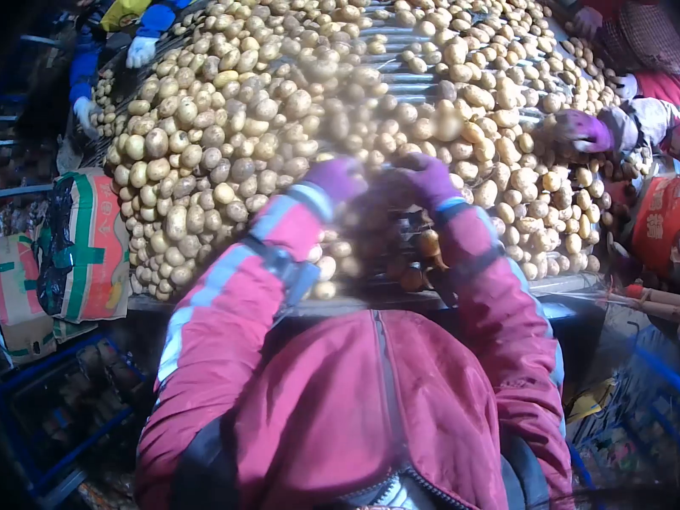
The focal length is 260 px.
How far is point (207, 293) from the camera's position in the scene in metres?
0.282

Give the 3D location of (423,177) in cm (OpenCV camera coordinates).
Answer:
(12.9, -12.2, 38.1)

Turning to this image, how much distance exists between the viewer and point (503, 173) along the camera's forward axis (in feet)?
1.451

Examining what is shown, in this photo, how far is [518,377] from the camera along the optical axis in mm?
208

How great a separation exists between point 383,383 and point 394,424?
1.70 inches

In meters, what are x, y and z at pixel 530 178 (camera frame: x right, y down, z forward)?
(0.404, -0.166, 0.432)

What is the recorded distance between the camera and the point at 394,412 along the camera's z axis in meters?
0.157

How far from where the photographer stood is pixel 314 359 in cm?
23.4

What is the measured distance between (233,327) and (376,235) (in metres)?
0.320

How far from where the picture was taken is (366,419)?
0.504 feet

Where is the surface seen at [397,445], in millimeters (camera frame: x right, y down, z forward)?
(34, 120, 130)

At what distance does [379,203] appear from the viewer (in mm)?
489

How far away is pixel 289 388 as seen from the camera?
20.0 cm

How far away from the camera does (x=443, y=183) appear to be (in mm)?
386
